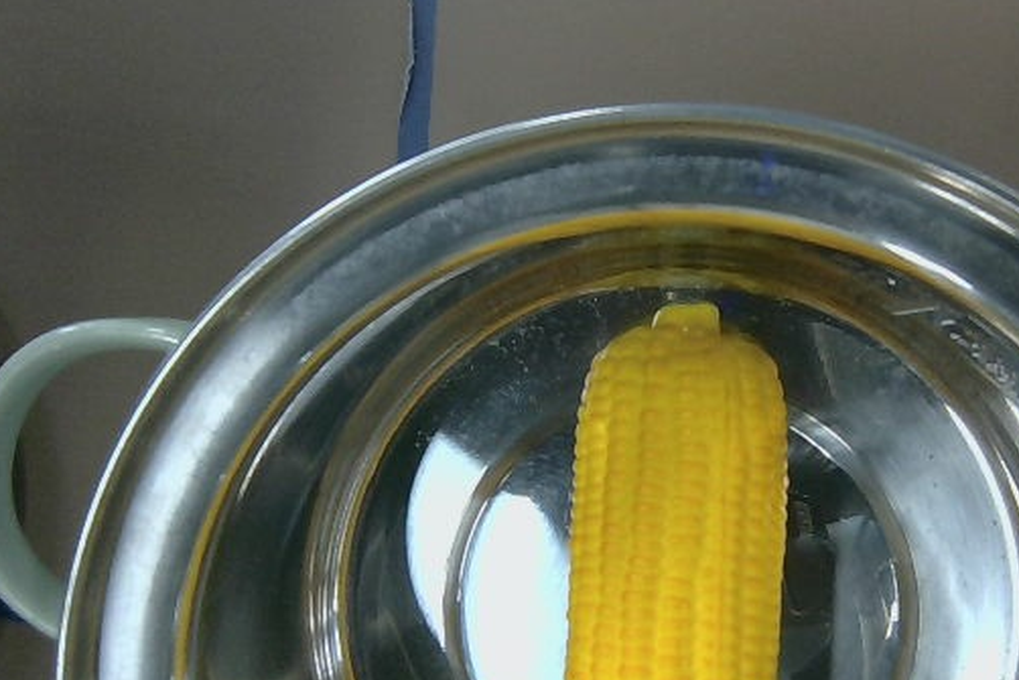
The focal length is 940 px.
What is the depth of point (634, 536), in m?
0.209
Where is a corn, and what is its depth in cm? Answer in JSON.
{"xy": [681, 433], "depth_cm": 20.8}
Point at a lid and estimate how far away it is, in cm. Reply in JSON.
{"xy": [321, 565], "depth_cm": 24.0}
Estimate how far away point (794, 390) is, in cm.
25.0
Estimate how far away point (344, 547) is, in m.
0.244
